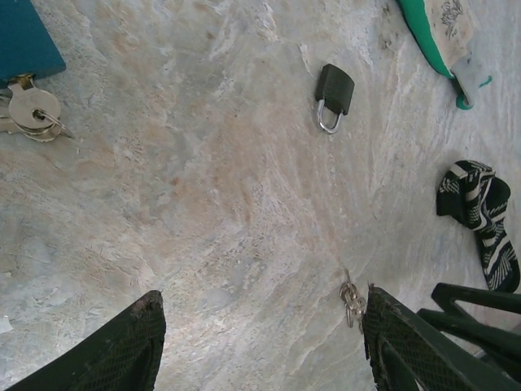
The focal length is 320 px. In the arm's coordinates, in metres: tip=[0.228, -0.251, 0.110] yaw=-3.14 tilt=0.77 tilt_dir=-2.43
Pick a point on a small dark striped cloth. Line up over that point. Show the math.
Small dark striped cloth: at (473, 195)
Spot straight below the gripper: (154, 256)
Gap right in the picture ≈ 0.355 m
Gap up in the picture ≈ 0.031 m
Picture right, in the arm's axes = (cos(yaw), sin(yaw)) = (cos(-3.14), sin(-3.14)) = (-1.000, -0.002)
Picture up, in the arm's axes = (-sin(yaw), cos(yaw)) = (0.002, -1.000)
Move = gap right × picture right + gap up × picture up = 0.355 × (-1.000, -0.002) + 0.031 × (0.002, -1.000) = (-0.355, -0.032) m
Goal = tip + move = (0.228, -0.251) + (-0.355, -0.032) = (-0.127, -0.283) m
Distance to move = √((-0.355)² + (-0.032)²) = 0.356 m
Lined up before the move (within 0.02 m)? 0.356 ≥ 0.02, so no
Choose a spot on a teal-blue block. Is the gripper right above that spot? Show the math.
Teal-blue block: at (28, 48)
Spot straight below the gripper: (154, 256)
Gap right in the picture ≈ -0.057 m
Gap up in the picture ≈ 0.097 m
Picture right, in the arm's axes = (cos(yaw), sin(yaw)) = (cos(-3.14), sin(-3.14)) = (-1.000, -0.002)
Picture up, in the arm's axes = (-sin(yaw), cos(yaw)) = (0.002, -1.000)
Move = gap right × picture right + gap up × picture up = -0.057 × (-1.000, -0.002) + 0.097 × (0.002, -1.000) = (0.057, -0.097) m
Goal = tip + move = (0.228, -0.251) + (0.057, -0.097) = (0.285, -0.348) m
Distance to move = √(0.057² + (-0.097)²) = 0.113 m
Lined up (within 0.02 m)? 0.113 ≥ 0.02, so no
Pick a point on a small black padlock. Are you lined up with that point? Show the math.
Small black padlock: at (335, 87)
Spot straight below the gripper: (154, 256)
Gap right in the picture ≈ 0.135 m
Gap up in the picture ≈ 0.116 m
Picture right, in the arm's axes = (cos(yaw), sin(yaw)) = (cos(-3.14), sin(-3.14)) = (-1.000, -0.002)
Picture up, in the arm's axes = (-sin(yaw), cos(yaw)) = (0.002, -1.000)
Move = gap right × picture right + gap up × picture up = 0.135 × (-1.000, -0.002) + 0.116 × (0.002, -1.000) = (-0.135, -0.116) m
Goal = tip + move = (0.228, -0.251) + (-0.135, -0.116) = (0.093, -0.367) m
Distance to move = √((-0.135)² + (-0.116)²) = 0.178 m
Lined up (within 0.02 m)? 0.178 ≥ 0.02, so no
